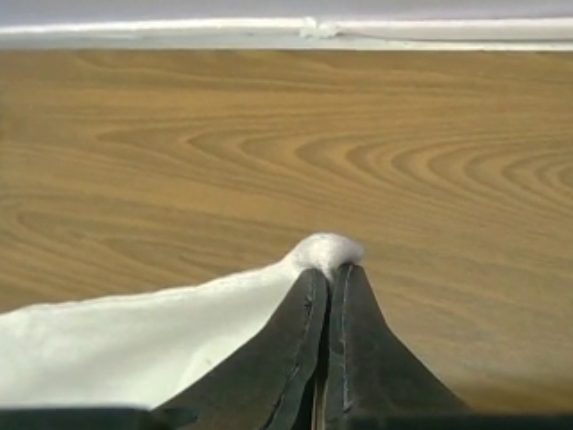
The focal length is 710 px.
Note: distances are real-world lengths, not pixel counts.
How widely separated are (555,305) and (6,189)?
17.44 inches

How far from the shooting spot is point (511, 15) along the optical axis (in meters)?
0.342

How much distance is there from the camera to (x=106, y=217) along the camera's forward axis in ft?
1.594

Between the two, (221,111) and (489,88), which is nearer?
(489,88)

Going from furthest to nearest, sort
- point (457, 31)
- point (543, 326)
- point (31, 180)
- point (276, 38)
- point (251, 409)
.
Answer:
point (31, 180) > point (276, 38) > point (457, 31) > point (543, 326) > point (251, 409)

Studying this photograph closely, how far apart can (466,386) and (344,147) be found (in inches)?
5.66

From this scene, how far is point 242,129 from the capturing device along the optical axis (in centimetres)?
43.3

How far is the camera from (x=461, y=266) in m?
0.316

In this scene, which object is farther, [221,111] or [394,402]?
[221,111]

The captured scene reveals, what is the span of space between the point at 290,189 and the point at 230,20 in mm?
150

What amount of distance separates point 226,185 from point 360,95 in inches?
3.87

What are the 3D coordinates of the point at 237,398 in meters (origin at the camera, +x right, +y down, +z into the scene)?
(-0.005, 0.021, 0.082)

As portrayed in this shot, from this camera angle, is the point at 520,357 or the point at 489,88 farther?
the point at 489,88

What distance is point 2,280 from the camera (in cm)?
53.8

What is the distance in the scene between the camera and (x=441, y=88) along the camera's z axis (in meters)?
0.353

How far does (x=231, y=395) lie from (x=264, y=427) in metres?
0.014

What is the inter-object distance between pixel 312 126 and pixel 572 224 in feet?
0.529

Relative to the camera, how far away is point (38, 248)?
0.523 meters

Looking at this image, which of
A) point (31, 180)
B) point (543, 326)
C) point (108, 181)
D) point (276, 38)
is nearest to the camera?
point (543, 326)

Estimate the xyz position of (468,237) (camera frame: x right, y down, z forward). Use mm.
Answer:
(83, 10, 319)

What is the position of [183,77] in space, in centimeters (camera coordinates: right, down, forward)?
(-6.8, -9.2, 48.4)

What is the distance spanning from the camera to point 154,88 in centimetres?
50.0

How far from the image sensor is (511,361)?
0.289m
